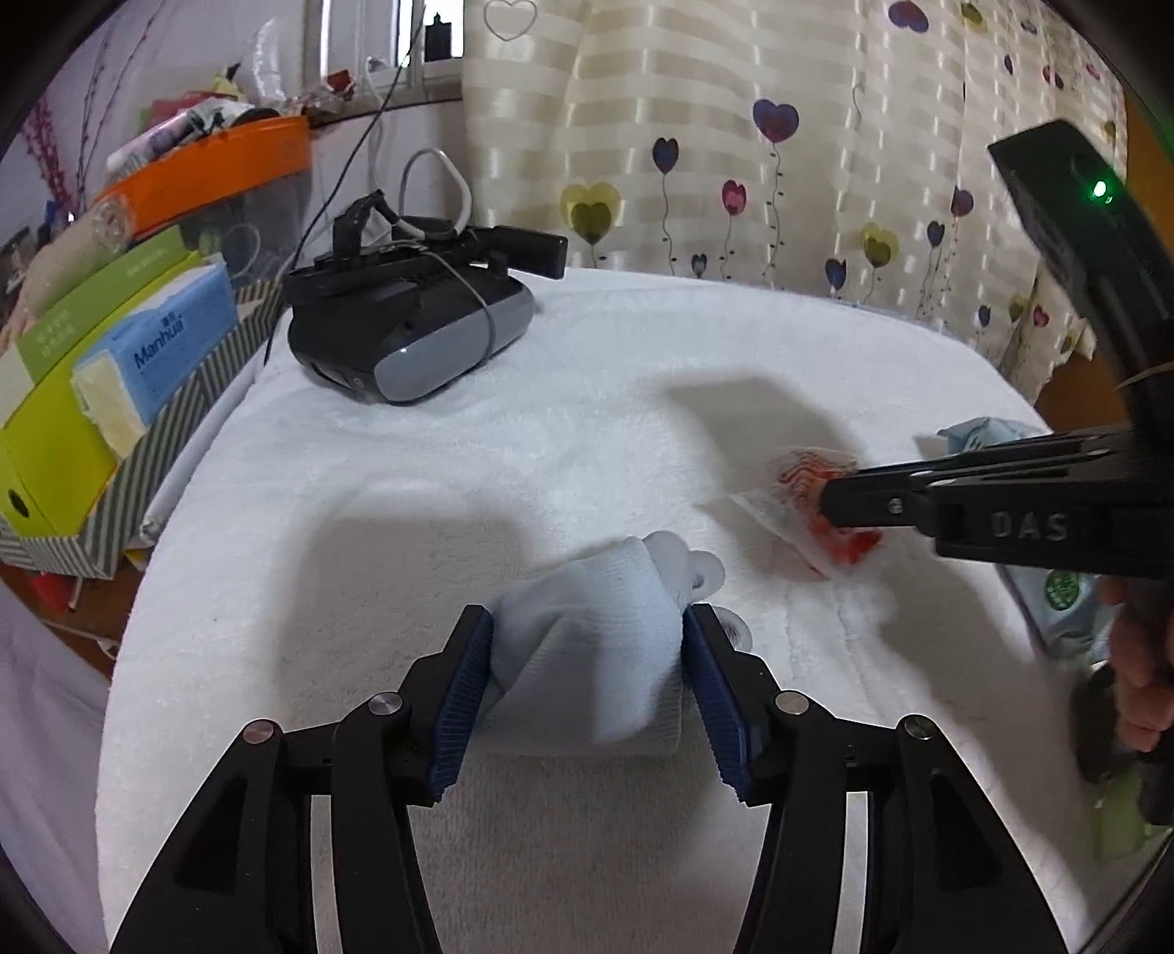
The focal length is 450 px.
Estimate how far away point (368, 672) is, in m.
0.127
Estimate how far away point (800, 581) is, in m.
0.162
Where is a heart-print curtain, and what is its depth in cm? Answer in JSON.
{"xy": [734, 147], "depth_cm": 41.7}
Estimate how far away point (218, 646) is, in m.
0.122
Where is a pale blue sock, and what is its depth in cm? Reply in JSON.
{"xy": [588, 661], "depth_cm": 9.6}
